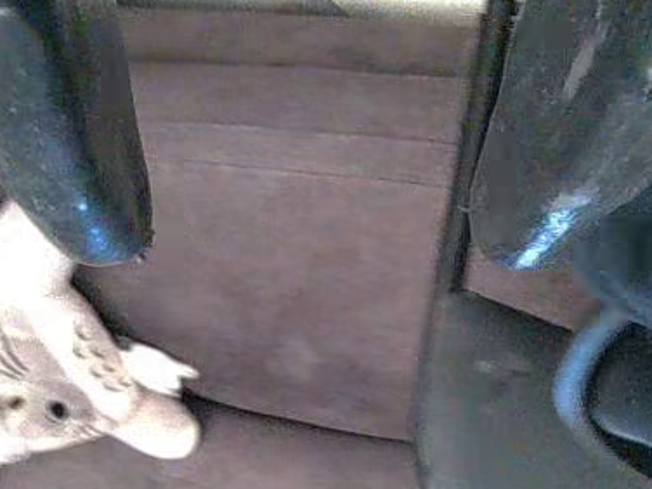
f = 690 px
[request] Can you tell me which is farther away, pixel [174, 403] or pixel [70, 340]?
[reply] Pixel [174, 403] sits farther back.
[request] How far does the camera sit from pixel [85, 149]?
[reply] Looks like 6.7 centimeters.
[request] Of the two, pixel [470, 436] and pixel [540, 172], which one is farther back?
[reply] pixel [470, 436]
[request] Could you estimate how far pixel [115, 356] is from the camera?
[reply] 60.5 centimeters.
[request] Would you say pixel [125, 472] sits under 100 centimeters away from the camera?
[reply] yes
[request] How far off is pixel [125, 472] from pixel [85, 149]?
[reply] Somewhere around 70.3 centimeters.
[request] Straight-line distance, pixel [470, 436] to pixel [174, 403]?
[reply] Around 48.6 centimeters.
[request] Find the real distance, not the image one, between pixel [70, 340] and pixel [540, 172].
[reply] Around 52.0 centimeters, point to point.
